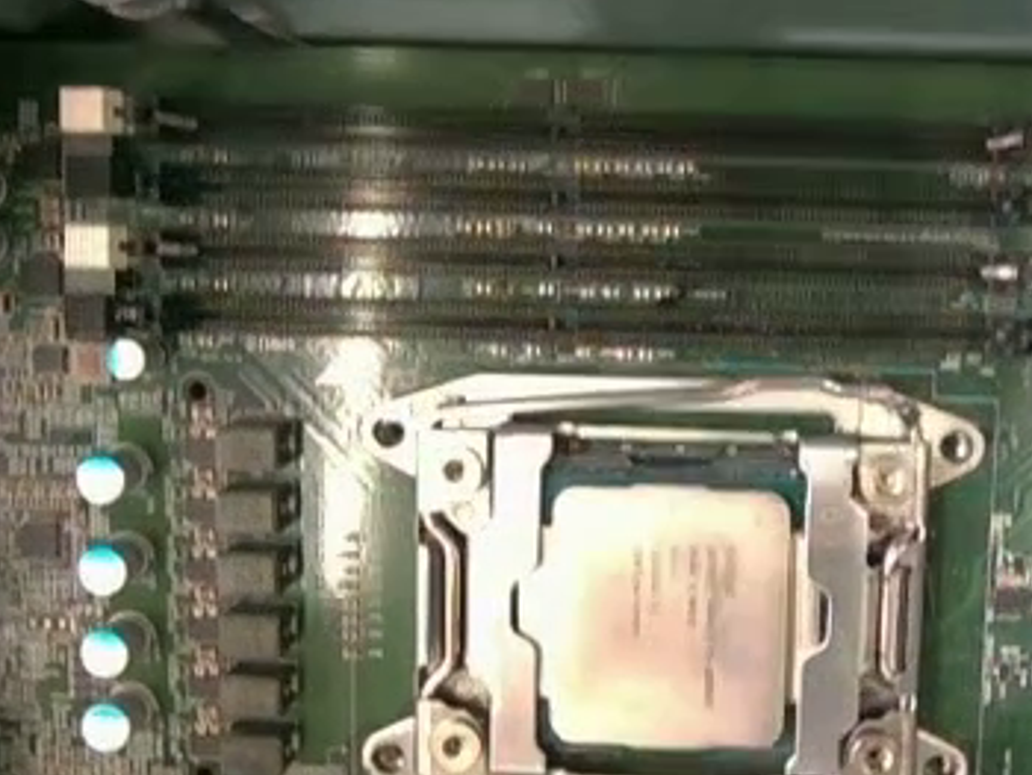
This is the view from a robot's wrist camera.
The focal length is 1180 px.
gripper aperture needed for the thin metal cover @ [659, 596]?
4.3 centimetres
